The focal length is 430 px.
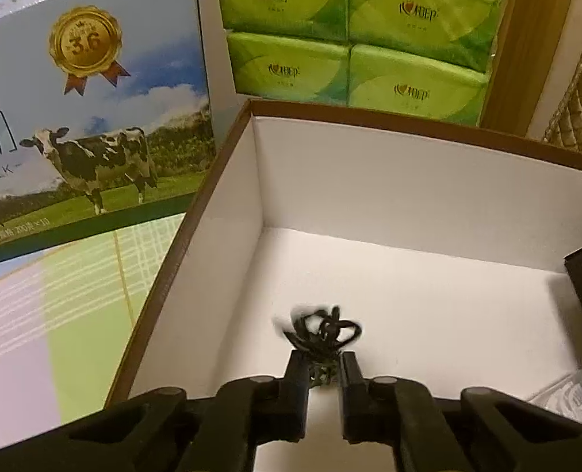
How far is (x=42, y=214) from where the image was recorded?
301 mm

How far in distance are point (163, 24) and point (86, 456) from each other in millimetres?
237

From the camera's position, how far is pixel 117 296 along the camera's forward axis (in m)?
0.30

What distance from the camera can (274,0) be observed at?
13.96 inches

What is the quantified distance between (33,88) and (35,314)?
0.17 metres

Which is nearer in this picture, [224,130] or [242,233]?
[242,233]

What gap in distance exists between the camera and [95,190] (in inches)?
11.94

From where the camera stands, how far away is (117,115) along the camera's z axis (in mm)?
263

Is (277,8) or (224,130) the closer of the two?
(277,8)

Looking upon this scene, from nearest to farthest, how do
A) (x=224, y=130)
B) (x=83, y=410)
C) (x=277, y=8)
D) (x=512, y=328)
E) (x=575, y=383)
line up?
(x=575, y=383), (x=83, y=410), (x=512, y=328), (x=277, y=8), (x=224, y=130)

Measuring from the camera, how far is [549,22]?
0.60 m

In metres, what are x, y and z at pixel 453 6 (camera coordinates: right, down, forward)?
(0.129, -0.191, 0.298)

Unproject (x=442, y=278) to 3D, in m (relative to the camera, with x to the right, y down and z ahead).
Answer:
(0.110, 0.031, 0.298)

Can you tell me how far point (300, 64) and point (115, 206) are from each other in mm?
222

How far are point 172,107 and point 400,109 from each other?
0.745 ft

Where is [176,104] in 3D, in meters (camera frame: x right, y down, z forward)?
(-0.078, -0.088, 0.272)

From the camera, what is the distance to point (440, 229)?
29.0 centimetres

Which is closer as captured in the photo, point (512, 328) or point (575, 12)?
point (512, 328)

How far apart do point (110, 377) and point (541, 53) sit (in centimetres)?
83.4

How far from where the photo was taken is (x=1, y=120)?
0.762 feet

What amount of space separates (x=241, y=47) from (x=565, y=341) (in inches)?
15.65

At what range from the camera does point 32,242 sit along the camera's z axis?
1.040 feet

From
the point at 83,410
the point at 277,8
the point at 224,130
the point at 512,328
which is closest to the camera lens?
the point at 83,410
